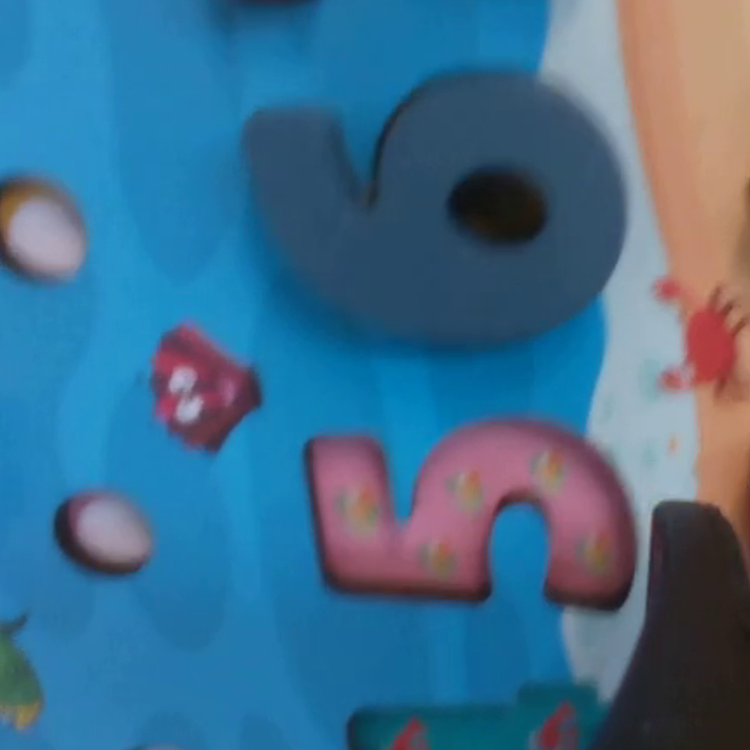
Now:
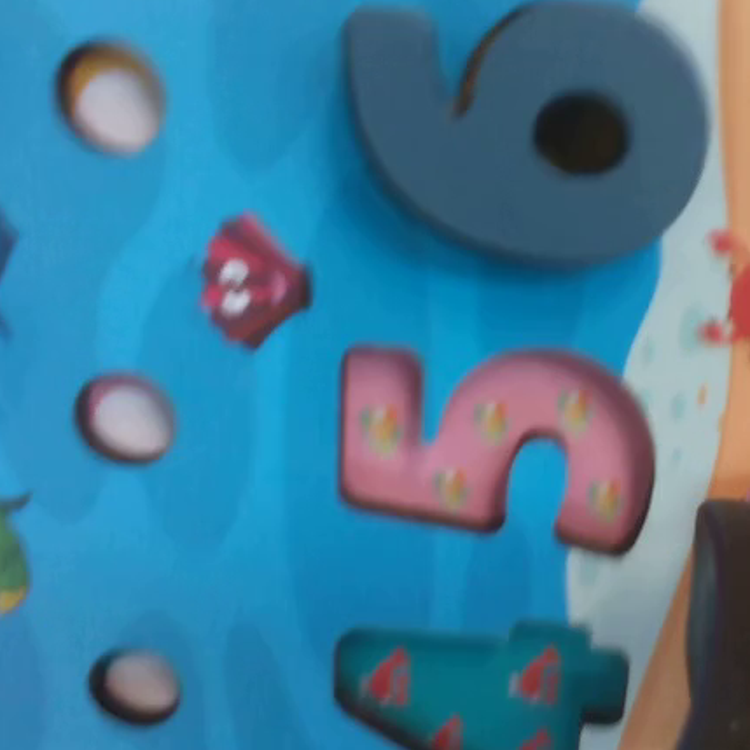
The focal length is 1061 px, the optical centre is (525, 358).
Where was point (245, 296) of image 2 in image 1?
[197, 402]
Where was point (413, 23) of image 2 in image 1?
[307, 124]
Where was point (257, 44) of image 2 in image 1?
[166, 158]
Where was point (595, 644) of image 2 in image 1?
[602, 698]
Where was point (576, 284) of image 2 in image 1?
[524, 349]
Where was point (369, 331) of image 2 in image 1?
[326, 421]
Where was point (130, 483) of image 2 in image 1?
[120, 593]
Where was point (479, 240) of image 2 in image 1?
[411, 328]
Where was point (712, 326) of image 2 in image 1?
[670, 373]
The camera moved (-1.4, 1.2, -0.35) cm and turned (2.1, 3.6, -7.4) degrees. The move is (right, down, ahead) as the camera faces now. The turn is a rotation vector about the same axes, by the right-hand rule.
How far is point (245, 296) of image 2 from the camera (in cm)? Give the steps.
Match in image 1: (197, 402)
Lens distortion: small
Corrected for the turn = (197, 402) rotated by (-2.1, -3.6, 7.4) degrees = (116, 394)
Disparity in x = 116 - 245 = -129 px
Pixels from centre = 116 - 525 = -409 px
Depth = (focal length × move right - pixels from centre × move ahead) / disparity = (1061 × (-1.4) - (-409) × (-0.35)) / (-129) = (-1485.4 - 143.15) / (-129) = -1628.55 / (-129) = 12.6 cm
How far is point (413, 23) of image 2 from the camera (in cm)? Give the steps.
Match in image 1: (307, 124)
Lens distortion: small
Corrected for the turn = (307, 124) rotated by (-2.1, -3.6, 7.4) degrees = (269, 131)
Disparity in x = 269 - 413 = -144 px
Pixels from centre = 269 - 525 = -256 px
Depth = (focal length × move right - pixels from centre × move ahead) / disparity = (1061 × (-1.4) - (-256) × (-0.35)) / (-144) = (-1485.4 - 89.6) / (-144) = -1575 / (-144) = 10.9 cm
